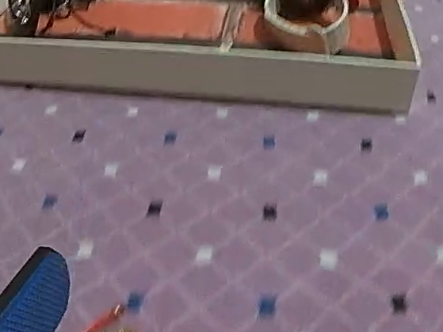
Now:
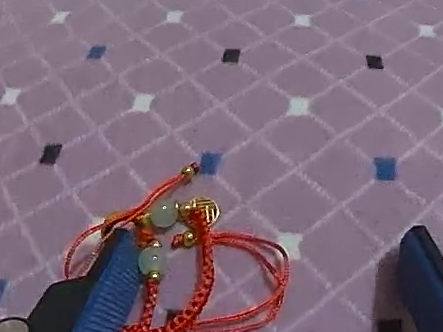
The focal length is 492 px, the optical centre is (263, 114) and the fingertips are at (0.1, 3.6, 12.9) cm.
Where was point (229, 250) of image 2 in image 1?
out of view
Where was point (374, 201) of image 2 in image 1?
out of view
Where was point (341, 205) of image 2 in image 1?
out of view
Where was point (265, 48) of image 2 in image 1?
[182, 202]
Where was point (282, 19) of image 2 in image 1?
[198, 173]
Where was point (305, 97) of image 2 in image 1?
[211, 245]
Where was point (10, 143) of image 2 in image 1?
out of view
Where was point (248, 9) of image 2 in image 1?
[171, 162]
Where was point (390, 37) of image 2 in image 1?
[286, 187]
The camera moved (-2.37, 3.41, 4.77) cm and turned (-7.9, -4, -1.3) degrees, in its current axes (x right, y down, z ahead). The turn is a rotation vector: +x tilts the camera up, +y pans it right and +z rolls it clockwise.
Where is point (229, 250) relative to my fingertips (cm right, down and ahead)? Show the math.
Match in image 1: out of view, so can't triangulate
Depth ≈ 12.8 cm
Right of the camera = (x - centre x) · depth / focal length = (229 - 263) · 12.8 / 492 = -0.9 cm
Down from the camera = (y - centre y) · depth / focal length = (250 - 114) · 12.8 / 492 = 3.5 cm
From the fingertips = (right, down, depth) - fingertips = (-0.9, 3.5, 12.8) - (0.1, 3.6, 12.9) = (-1.0, -0.1, -0.1) cm
Is that point where the fingertips would close? yes
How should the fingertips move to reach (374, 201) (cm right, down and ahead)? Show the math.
Match in image 1: out of view, so can't triangulate
Depth ≈ 13.9 cm
Right of the camera = (x - centre x) · depth / focal length = (374 - 263) · 13.9 / 492 = 3.1 cm
Down from the camera = (y - centre y) · depth / focal length = (201 - 114) · 13.9 / 492 = 2.5 cm
From the fingertips = (right, down, depth) - fingertips = (3.1, 2.5, 13.9) - (0.1, 3.6, 12.9) = (3.0, -1.1, 1.0) cm
Is that point where the fingertips would close? maybe
